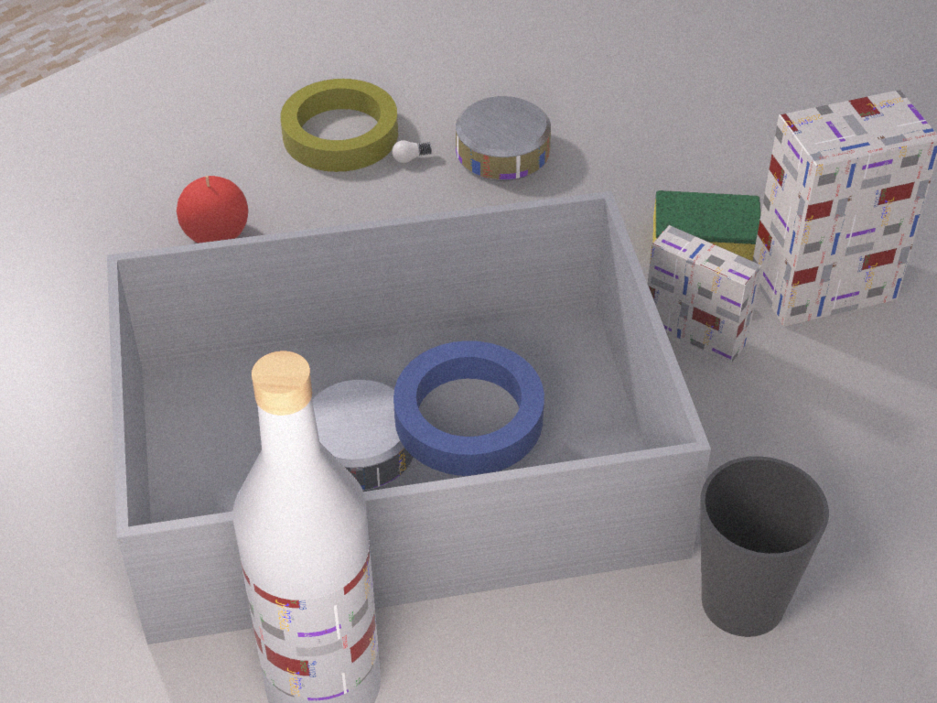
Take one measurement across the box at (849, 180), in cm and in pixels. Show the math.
Physical size ≈ 18.0 cm
Opposite edges: (825, 316), (864, 97)
Size in the image = √((864 - 825)² + (316 - 97)²) = 222 px
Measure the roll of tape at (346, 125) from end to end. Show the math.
Physical size ≈ 10.5 cm
Opposite edges: (281, 125), (397, 125)
Size in the image = 397 - 281 = 116 px
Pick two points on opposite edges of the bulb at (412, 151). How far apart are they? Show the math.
Physical size ≈ 3.5 cm
Opposite edges: (393, 151), (431, 151)
Size in the image = 431 - 393 = 38 px
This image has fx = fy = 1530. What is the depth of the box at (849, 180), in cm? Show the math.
Distance = focal length · physical size / size in the image = 1530 · 18.0 / 222 = 124.1 cm
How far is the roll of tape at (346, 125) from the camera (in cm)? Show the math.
Distance = focal length · physical size / size in the image = 1530 · 10.5 / 116 = 138.5 cm
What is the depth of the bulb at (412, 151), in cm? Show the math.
Distance = focal length · physical size / size in the image = 1530 · 3.5 / 38 = 140.9 cm
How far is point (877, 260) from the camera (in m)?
1.210
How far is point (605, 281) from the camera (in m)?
1.198
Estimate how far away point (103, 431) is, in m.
1.160
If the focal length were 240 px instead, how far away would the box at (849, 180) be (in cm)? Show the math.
Distance = focal length · physical size / size in the image = 240 · 18.0 / 222 = 19.5 cm
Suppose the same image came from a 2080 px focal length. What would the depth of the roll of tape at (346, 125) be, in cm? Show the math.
Distance = focal length · physical size / size in the image = 2080 · 10.5 / 116 = 188.3 cm
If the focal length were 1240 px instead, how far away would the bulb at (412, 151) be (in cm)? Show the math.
Distance = focal length · physical size / size in the image = 1240 · 3.5 / 38 = 114.2 cm
